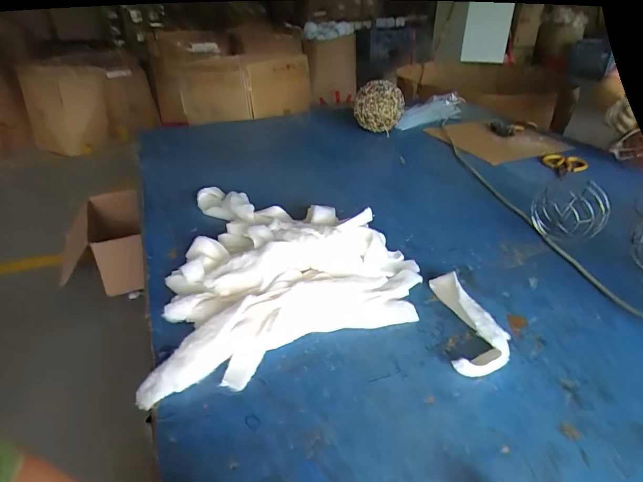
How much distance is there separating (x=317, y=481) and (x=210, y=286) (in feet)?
1.006

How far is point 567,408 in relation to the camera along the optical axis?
0.457 meters

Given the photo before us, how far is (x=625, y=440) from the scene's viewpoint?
16.90 inches

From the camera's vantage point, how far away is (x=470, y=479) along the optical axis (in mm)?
390

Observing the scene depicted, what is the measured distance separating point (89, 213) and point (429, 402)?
2.234m

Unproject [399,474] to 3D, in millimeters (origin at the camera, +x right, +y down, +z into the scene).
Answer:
(75, 224, 392)

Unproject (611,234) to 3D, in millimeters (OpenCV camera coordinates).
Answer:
(511, -12, 721)

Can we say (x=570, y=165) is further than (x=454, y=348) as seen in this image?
Yes

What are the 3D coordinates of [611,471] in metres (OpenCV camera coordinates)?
(0.283, 0.225, 0.400)

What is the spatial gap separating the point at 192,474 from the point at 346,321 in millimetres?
259

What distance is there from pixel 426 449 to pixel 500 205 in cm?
75.1

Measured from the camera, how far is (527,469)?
40.0 cm

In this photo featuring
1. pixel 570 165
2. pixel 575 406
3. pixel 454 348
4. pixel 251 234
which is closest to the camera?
pixel 575 406

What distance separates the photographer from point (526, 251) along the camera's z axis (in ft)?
2.461

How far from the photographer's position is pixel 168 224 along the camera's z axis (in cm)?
79.9

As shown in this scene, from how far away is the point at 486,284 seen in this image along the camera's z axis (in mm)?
676

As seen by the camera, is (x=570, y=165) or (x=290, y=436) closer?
(x=290, y=436)

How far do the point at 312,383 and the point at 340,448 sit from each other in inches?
3.38

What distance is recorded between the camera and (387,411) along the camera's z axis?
0.454 meters

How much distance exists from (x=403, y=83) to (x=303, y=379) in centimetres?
230.4

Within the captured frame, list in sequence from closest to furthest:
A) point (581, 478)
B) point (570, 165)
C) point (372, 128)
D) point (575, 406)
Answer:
point (581, 478), point (575, 406), point (570, 165), point (372, 128)

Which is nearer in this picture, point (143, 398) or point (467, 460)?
point (467, 460)

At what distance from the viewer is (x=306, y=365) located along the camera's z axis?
0.508 meters
